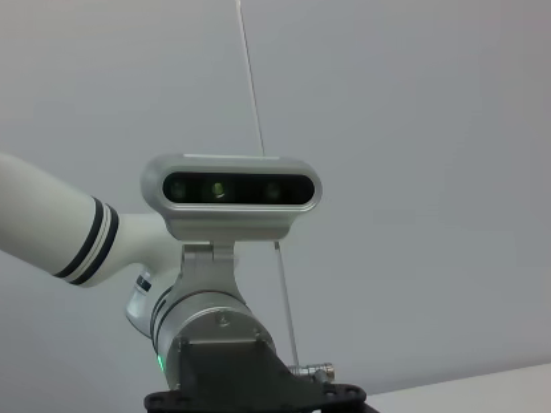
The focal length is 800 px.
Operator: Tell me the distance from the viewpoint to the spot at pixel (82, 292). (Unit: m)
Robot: 0.818
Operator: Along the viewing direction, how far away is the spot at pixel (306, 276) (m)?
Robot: 0.858
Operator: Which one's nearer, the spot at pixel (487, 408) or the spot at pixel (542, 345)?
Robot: spot at pixel (487, 408)
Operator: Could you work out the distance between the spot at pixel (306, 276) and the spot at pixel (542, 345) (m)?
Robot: 0.270
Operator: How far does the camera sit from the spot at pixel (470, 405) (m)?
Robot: 0.762
